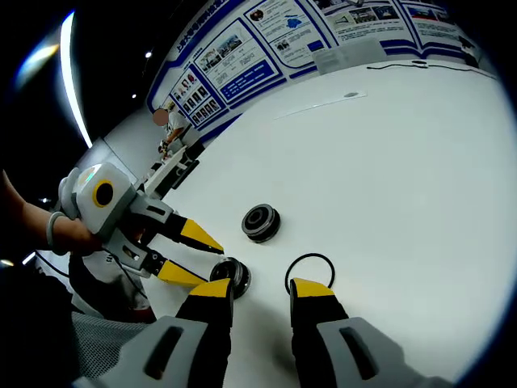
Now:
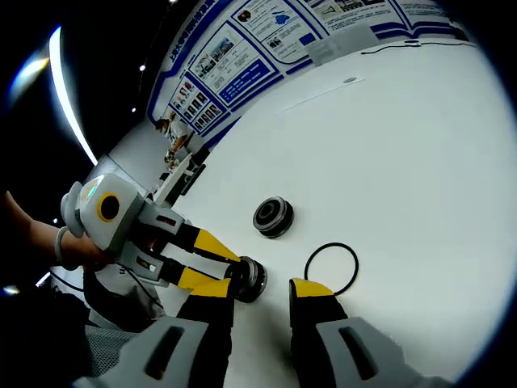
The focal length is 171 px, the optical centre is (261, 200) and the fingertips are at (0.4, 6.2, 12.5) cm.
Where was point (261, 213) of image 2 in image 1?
[250, 219]
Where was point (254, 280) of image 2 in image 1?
[239, 280]
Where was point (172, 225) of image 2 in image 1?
[161, 215]
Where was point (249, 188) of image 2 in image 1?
[240, 191]
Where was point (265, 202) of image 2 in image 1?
[254, 208]
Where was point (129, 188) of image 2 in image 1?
[124, 179]
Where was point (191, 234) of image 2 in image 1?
[178, 223]
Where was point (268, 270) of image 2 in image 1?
[252, 272]
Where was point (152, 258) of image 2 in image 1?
[137, 248]
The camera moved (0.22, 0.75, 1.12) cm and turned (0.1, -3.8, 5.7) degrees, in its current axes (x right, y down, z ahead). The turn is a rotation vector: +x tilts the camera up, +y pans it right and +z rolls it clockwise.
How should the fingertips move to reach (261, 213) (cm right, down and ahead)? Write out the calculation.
Match in image 1: (250, 219)
Lens distortion: small
Without the rotation = (250, 219) rotated by (-0.1, 3.8, -5.7) degrees = (263, 220)
Parallax in y = 220 - 213 = 7 px, too small to triangulate
Depth ≈ 17.9 cm
Right of the camera = (x - centre x) * depth / focal length = (261 - 261) * 17.9 / 171 = 0.0 cm
Down from the camera = (y - centre y) * depth / focal length = (213 - 200) * 17.9 / 171 = 1.4 cm
Offset = (right, down, depth) - fingertips = (0.0, 1.4, 17.9) - (0.4, 6.2, 12.5) = (-0.4, -4.8, 5.4) cm
Between the fingers? no
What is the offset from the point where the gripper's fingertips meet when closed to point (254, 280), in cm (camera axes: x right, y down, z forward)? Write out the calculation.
Match in image 1: (239, 280)
Lens distortion: small
Without the rotation = (239, 280) rotated by (-0.1, 3.8, -5.7) degrees = (258, 281)
Parallax in x = 258 - 254 = 4 px, too small to triangulate
Depth ≈ 13.3 cm
Right of the camera ≈ -0.6 cm
Down from the camera ≈ 6.7 cm
Offset = (right, down, depth) - fingertips = (-0.6, 6.7, 13.3) - (0.4, 6.2, 12.5) = (-1.0, 0.5, 0.8) cm
Between the fingers? maybe
